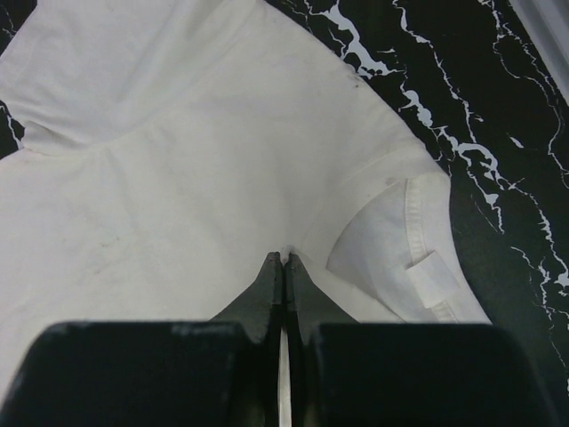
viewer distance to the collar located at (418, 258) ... 24.1cm
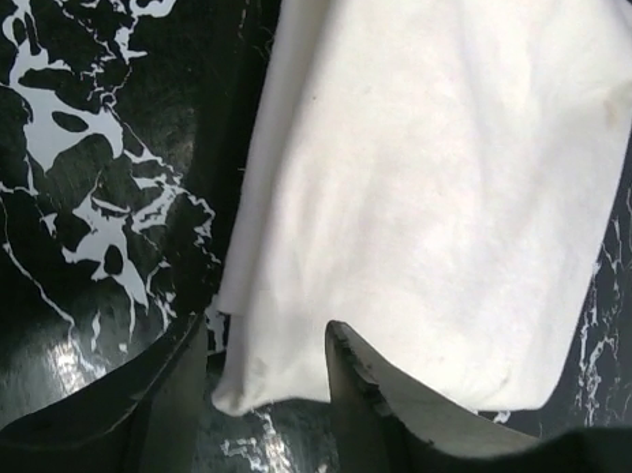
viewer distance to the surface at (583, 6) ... 24.4cm
